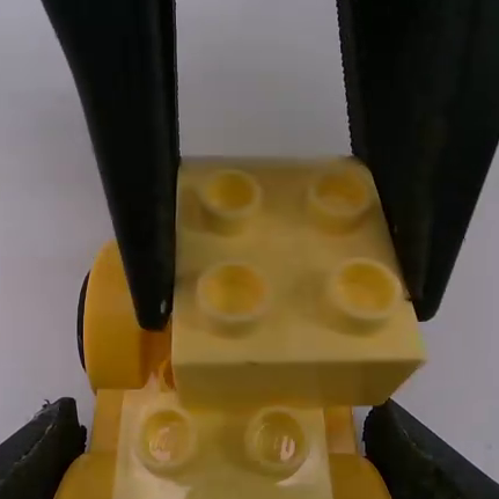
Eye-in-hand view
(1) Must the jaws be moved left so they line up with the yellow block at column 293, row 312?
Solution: No
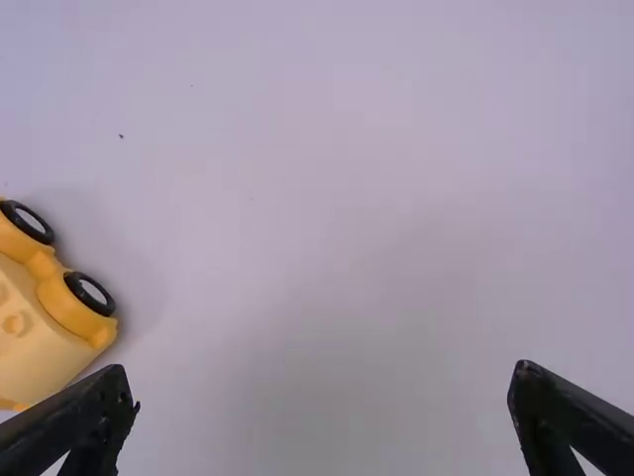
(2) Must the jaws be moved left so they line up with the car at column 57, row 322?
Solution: Yes
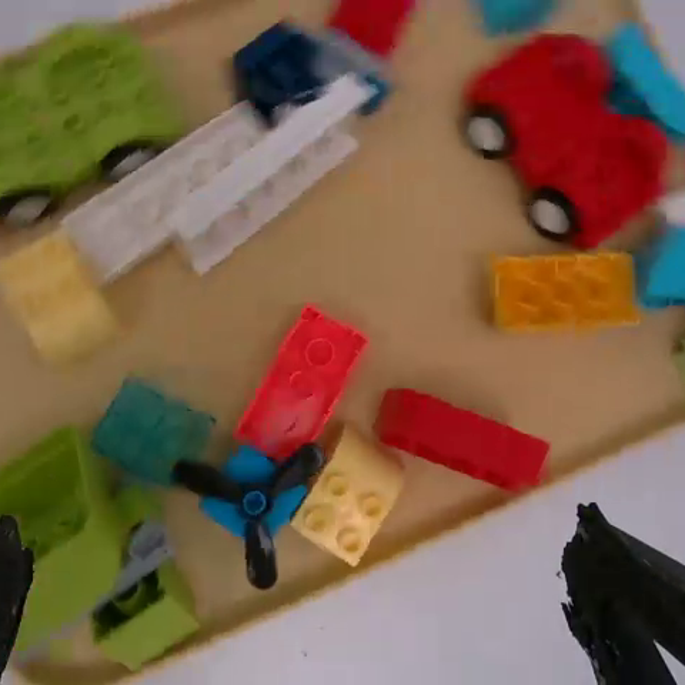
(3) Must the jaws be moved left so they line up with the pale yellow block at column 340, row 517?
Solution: No
